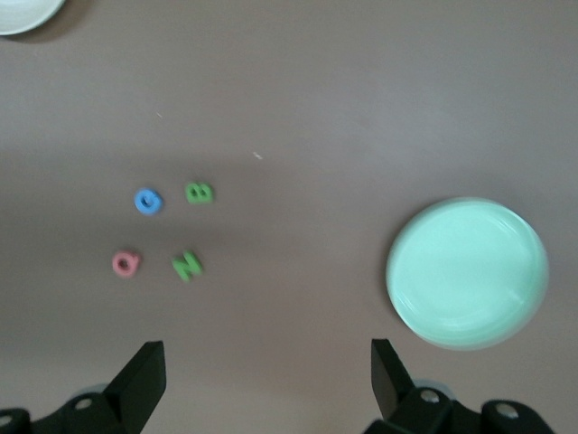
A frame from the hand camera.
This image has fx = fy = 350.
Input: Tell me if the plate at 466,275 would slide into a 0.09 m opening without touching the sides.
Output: Nope.
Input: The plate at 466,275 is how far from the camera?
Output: 0.474 m.
